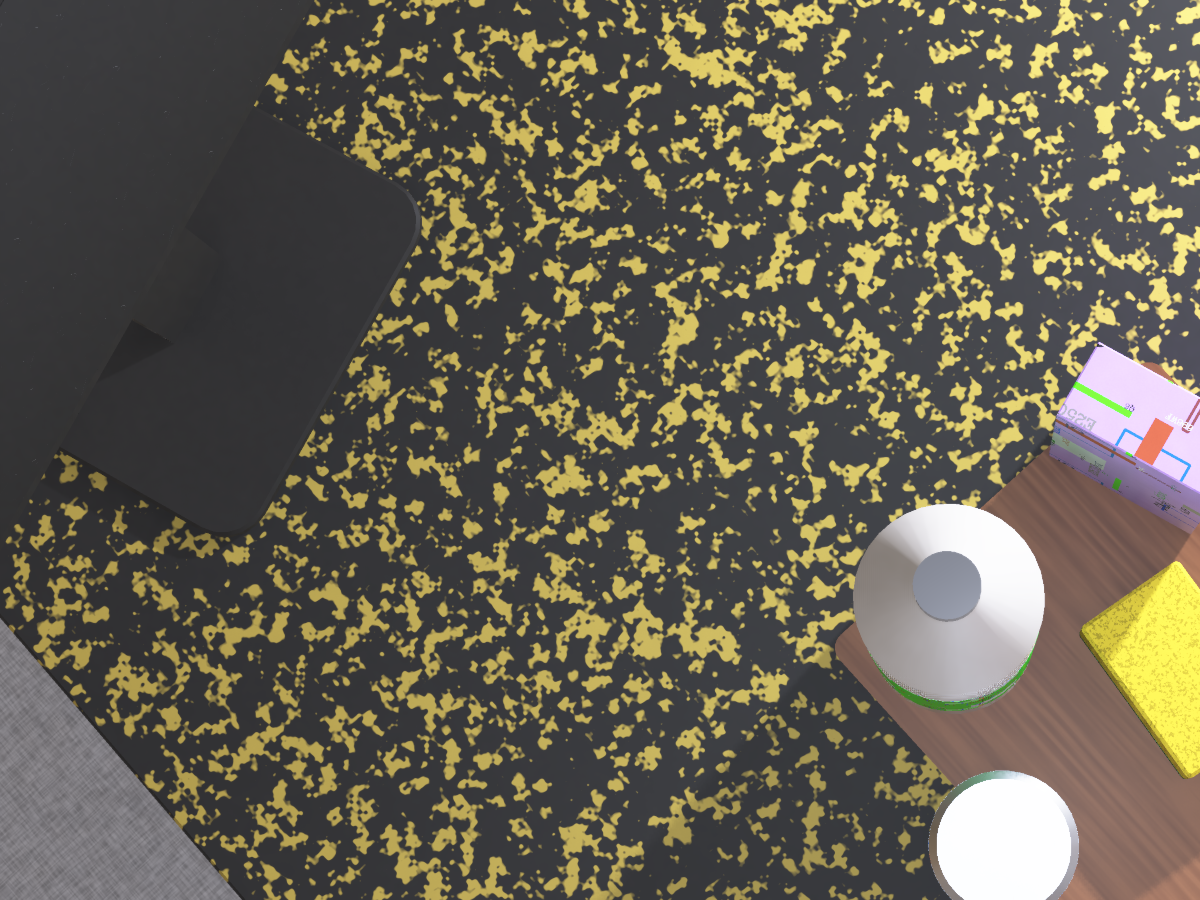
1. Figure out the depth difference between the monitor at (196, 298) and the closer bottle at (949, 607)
1.2 feet
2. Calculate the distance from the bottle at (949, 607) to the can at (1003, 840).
0.7 feet
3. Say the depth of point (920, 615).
4.6 feet
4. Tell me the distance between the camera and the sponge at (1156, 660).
5.3 feet
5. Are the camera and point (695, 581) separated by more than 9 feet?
nope
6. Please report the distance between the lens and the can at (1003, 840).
5.1 feet
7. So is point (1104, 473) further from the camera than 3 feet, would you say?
yep
